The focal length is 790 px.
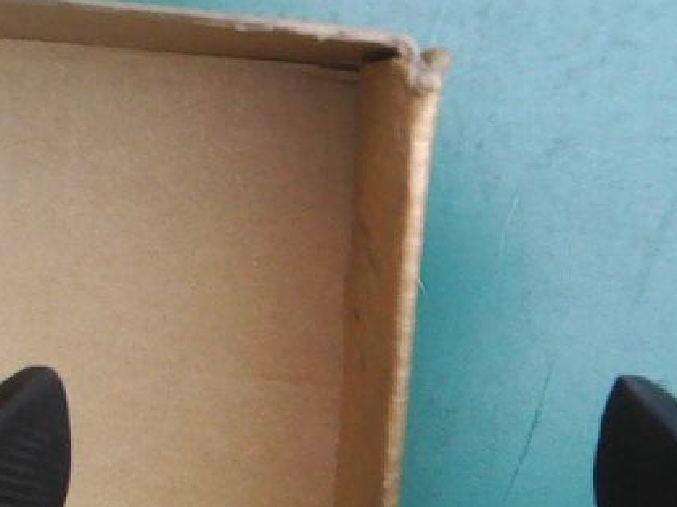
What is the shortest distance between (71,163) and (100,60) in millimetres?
31

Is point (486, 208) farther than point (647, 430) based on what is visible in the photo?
Yes

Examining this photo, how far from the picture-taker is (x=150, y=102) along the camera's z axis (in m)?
0.226

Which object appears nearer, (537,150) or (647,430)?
(647,430)

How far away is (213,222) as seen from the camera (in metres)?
0.232

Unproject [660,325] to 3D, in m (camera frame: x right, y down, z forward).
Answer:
(0.092, 0.021, 0.232)

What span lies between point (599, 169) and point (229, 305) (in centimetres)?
11.3

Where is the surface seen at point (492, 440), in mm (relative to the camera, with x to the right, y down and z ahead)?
(46, 55, 240)

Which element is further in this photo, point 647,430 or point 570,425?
point 570,425

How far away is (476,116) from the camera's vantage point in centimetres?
22.4

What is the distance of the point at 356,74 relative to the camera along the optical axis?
8.78 inches

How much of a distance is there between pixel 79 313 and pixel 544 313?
0.137 metres

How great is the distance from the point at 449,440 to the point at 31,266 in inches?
5.29

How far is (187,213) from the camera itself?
0.759 ft

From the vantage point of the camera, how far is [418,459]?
24.2cm

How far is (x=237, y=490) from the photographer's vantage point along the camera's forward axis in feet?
0.802

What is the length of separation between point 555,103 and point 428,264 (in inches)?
2.27

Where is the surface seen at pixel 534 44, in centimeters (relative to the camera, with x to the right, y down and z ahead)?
(5.4, -5.8, 22.0)

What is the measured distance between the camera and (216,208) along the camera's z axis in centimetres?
23.1

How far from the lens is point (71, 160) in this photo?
23.0 centimetres

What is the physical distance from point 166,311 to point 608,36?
0.487 feet
